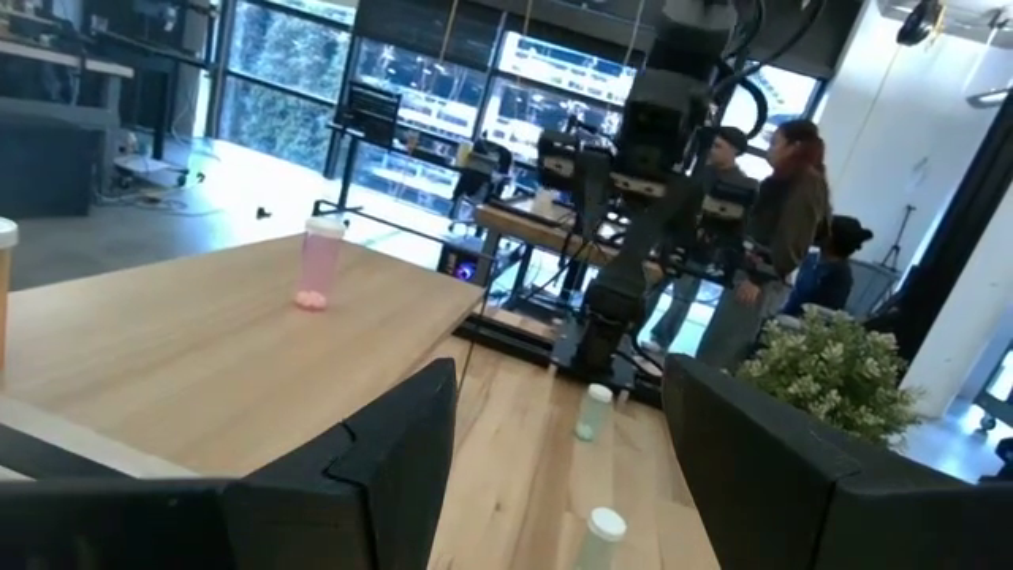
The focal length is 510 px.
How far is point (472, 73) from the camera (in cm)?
410.4
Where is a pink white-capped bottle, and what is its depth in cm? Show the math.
Pixel: (325, 228)
Edges: (313, 309), (327, 218)
Span in pixels = √((327 − 313)² + (309 − 218)²) = 92 px
Real span ≈ 6.3 cm
Distance from the camera = focal length × real span ÷ span in pixels = 510 × 6.3 ÷ 92 = 34.9 cm
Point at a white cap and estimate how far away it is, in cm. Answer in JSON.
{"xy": [607, 524], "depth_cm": 36.9}
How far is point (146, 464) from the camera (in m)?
0.189
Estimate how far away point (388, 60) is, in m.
4.113
